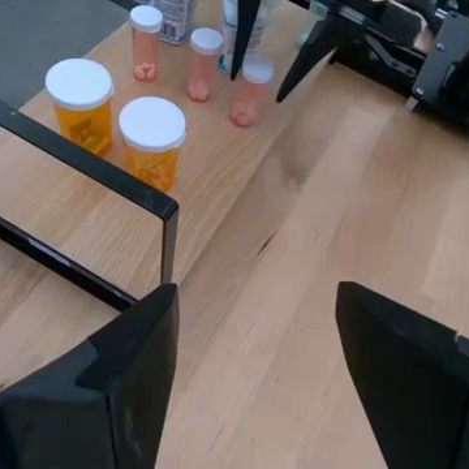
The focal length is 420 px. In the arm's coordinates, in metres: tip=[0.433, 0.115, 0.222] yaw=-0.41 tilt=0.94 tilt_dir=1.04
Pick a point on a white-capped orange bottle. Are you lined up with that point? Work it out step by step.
White-capped orange bottle: at (207, 41)
Where the gripper would land if lowered vertically: (188, 428)
Gap right in the picture ≈ -0.010 m (measured parallel to the ground, though from here the point appears right of the landing spot)
Gap up in the picture ≈ 0.275 m
Picture right, in the arm's axes = (cos(yaw), sin(yaw)) = (cos(-0.41), sin(-0.41)) = (0.917, -0.399)
Picture up, in the arm's axes = (-sin(yaw), cos(yaw)) = (0.399, 0.917)
Move = gap right × picture right + gap up × picture up = -0.010 × (0.917, -0.399) + 0.275 × (0.399, 0.917) = (0.101, 0.256) m
New position = tip + move = (0.433, 0.115) + (0.101, 0.256) = (0.534, 0.371) m
Length of the move = √(0.101² + 0.256²) = 0.275 m
Lined up (within 0.02 m)? 0.275 ≥ 0.02, so no
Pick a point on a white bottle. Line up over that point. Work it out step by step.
White bottle: at (172, 18)
Where the gripper would land if lowered vertically: (188, 428)
Gap right in the picture ≈ -0.043 m
Gap up in the picture ≈ 0.337 m
Picture right, in the arm's axes = (cos(yaw), sin(yaw)) = (cos(-0.41), sin(-0.41)) = (0.917, -0.399)
Picture up, in the arm's axes = (-sin(yaw), cos(yaw)) = (0.399, 0.917)
Move = gap right × picture right + gap up × picture up = -0.043 × (0.917, -0.399) + 0.337 × (0.399, 0.917) = (0.095, 0.326) m
New position = tip + move = (0.433, 0.115) + (0.095, 0.326) = (0.528, 0.441) m
Length of the move = √(0.095² + 0.326²) = 0.340 m
Already lined up (within 0.02 m)? 0.340 ≥ 0.02, so no
